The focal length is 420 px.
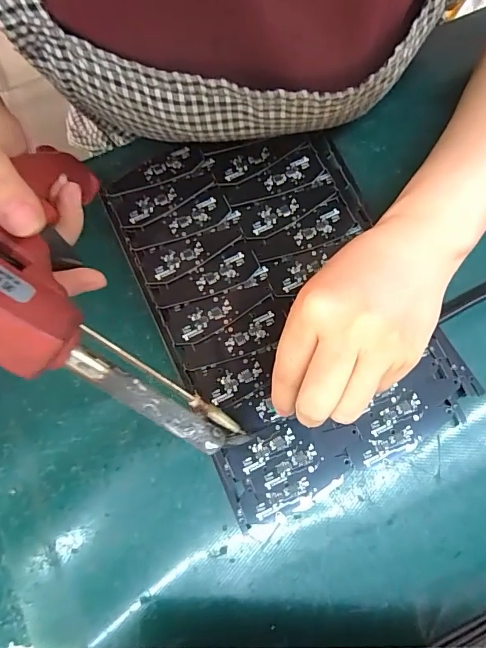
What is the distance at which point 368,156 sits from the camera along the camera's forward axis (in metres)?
0.296

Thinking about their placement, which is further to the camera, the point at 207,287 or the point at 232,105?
the point at 207,287

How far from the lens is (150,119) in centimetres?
24.2

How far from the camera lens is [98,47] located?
20.6 cm

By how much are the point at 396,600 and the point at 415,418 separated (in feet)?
0.334

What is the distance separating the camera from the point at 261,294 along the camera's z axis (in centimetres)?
26.9

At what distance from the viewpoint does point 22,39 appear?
21.6 cm

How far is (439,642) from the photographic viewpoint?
21.4cm

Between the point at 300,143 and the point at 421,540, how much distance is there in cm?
26.3

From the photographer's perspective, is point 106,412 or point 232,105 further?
point 106,412

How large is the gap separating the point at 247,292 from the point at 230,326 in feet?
0.081

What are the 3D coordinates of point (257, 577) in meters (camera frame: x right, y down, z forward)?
(0.011, 0.145, 0.239)

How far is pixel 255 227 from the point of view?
0.915 feet

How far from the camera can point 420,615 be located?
22.2 centimetres

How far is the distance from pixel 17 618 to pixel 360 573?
7.53 inches

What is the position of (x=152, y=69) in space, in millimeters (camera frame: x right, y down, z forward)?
(-39, -119, 208)

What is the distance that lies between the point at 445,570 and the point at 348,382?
5.42 inches

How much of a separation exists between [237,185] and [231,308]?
0.285 ft

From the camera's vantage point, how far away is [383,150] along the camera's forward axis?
0.973ft

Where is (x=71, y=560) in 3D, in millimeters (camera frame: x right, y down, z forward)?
(-95, 136, 251)

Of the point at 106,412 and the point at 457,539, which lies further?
the point at 106,412
